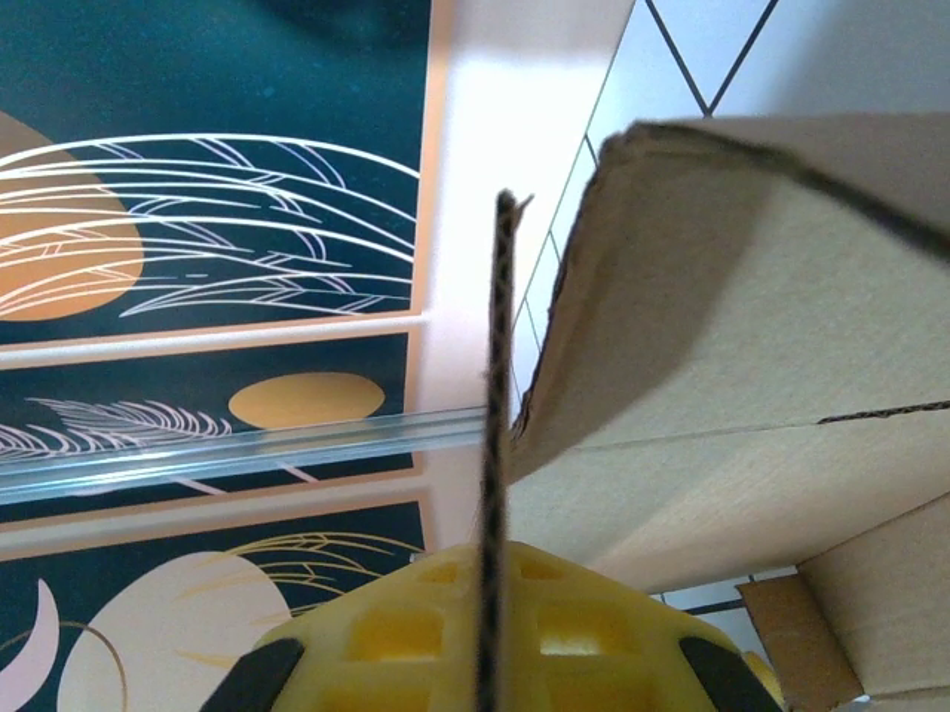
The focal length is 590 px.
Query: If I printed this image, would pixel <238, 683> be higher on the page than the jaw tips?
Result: No.
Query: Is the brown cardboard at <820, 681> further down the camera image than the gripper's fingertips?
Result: Yes.
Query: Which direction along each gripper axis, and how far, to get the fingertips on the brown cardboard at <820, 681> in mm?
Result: Right by 127 millimetres, down by 131 millimetres, forward by 73 millimetres.
